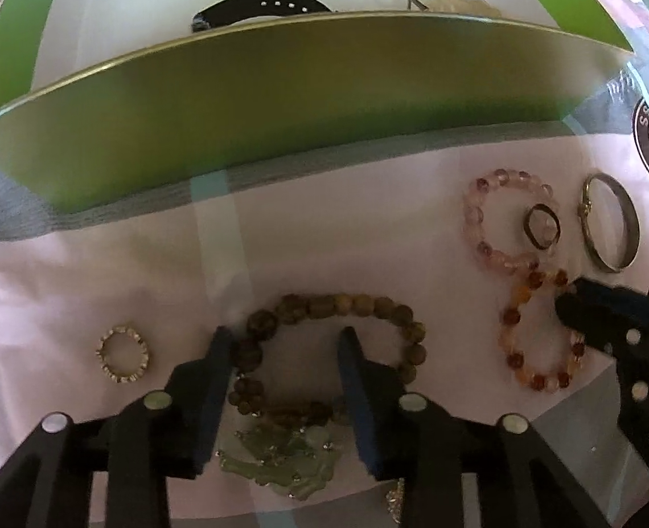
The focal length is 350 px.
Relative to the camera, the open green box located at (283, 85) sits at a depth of 0.089 m.
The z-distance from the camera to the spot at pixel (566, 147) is 0.159 m.
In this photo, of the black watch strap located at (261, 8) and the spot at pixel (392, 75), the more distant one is the black watch strap located at (261, 8).
